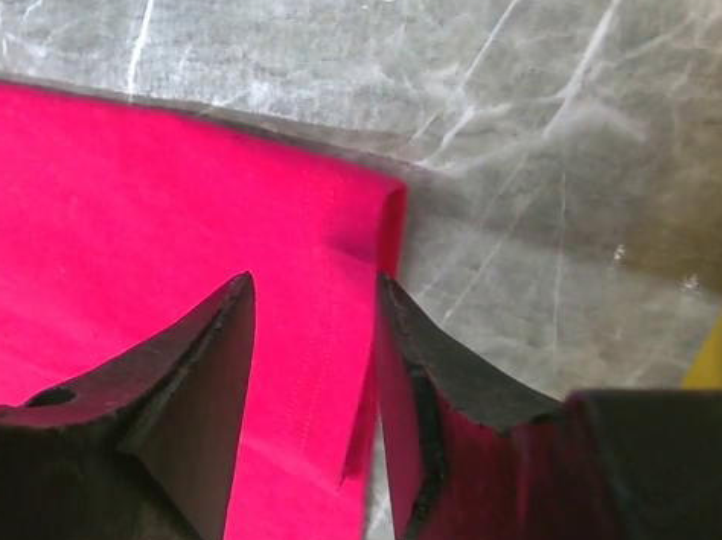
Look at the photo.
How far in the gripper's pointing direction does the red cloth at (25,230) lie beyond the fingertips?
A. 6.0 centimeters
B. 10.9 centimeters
A. 6.0 centimeters
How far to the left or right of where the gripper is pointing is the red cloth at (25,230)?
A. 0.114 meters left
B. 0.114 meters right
A. 0.114 meters left
